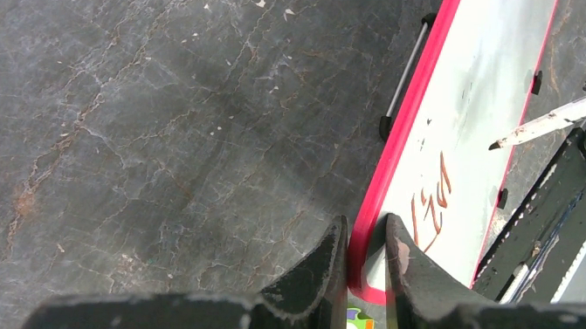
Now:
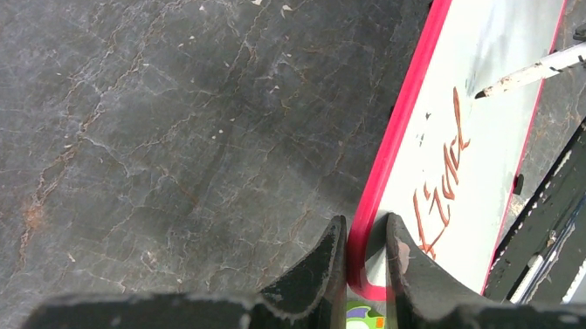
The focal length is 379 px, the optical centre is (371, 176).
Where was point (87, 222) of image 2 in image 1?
[79, 212]
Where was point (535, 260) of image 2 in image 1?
[521, 269]
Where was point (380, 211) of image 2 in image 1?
moved
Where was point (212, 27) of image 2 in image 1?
[216, 26]
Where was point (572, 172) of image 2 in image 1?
[557, 185]
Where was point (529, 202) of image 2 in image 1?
[516, 213]
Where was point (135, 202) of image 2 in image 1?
[130, 195]
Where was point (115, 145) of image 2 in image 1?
[113, 136]
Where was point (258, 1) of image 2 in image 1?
[261, 3]
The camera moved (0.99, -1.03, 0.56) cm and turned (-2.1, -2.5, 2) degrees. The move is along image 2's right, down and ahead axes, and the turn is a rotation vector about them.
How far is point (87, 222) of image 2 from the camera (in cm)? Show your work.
Same point in image 1: (79, 212)
Lens distortion: small
Without the rotation = (79, 212) rotated by (2.1, 2.5, -2) degrees = (107, 207)
Shift in x = 107 - 87 = 20 px
Pixels from centre = 107 - 371 = -264 px
Depth = (focal length * move right - pixels from centre * move ahead) / shift = (379 * 0.99 - (-264) * 0.56) / 20 = (375.21 - (-147.84)) / 20 = 523.05 / 20 = 26.2 cm
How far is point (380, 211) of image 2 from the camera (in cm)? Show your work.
Same point in image 1: it moved, so can't triangulate
Depth: about 13.5 cm
